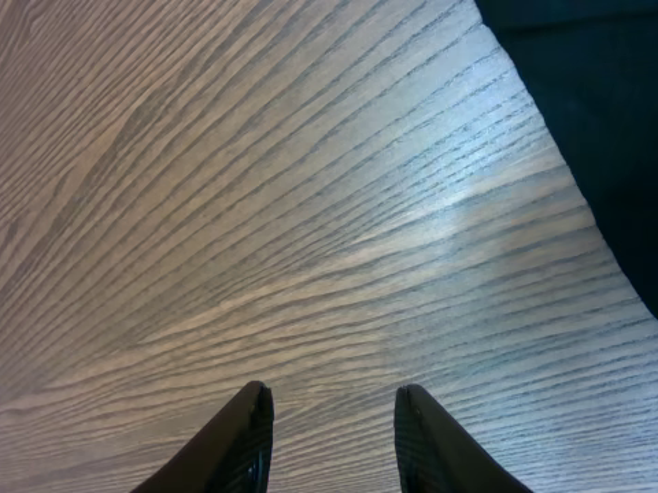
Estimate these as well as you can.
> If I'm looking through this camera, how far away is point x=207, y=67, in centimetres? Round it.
Looks like 22 centimetres.
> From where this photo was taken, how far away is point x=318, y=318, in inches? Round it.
About 9 inches.
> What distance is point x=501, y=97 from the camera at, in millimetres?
Point x=501, y=97 sits about 170 millimetres away.
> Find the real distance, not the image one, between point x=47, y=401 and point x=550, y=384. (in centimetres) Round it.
I'd say 39 centimetres.
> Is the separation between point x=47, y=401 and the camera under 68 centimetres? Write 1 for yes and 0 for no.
1
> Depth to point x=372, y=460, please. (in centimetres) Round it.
24 centimetres, roughly.
